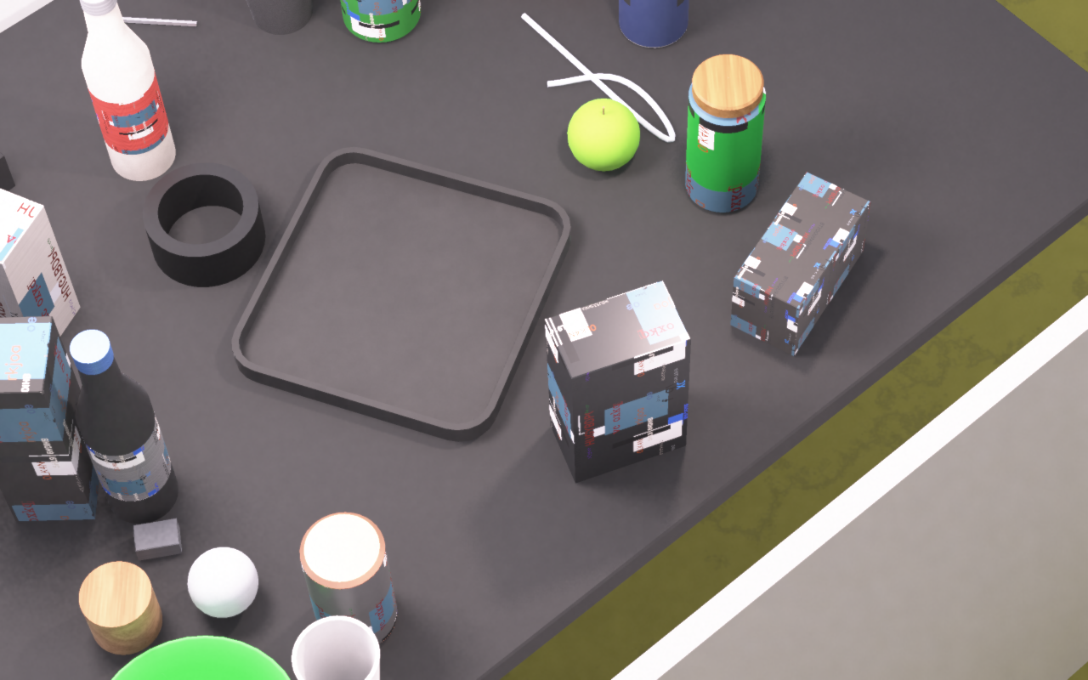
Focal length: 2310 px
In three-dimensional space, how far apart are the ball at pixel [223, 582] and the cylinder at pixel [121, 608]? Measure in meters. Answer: 0.08 meters.
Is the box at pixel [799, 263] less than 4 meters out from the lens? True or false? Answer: True.
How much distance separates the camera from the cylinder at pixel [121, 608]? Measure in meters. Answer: 1.83 meters.
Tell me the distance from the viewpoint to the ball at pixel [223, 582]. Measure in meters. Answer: 1.84 meters.
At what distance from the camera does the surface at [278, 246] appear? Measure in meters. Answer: 2.05 meters.
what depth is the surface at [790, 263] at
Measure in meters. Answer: 1.96 meters.
